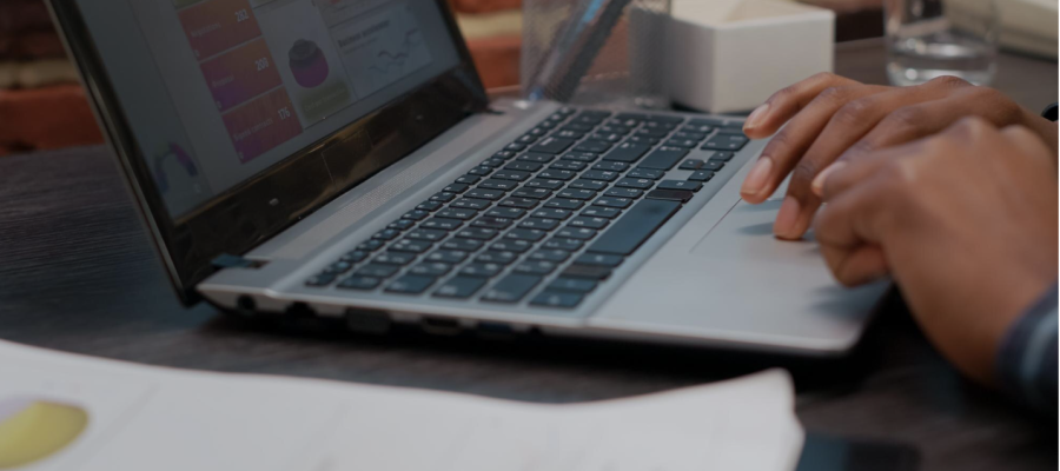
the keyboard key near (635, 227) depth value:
0.78 m
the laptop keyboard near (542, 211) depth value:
0.81 m
